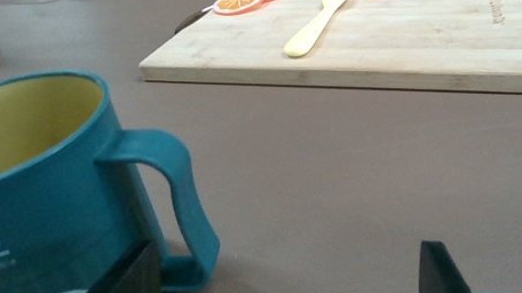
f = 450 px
To face the cup at [50, 203] head-on, the hand should translate 0.08m to the left and 0.03m up.
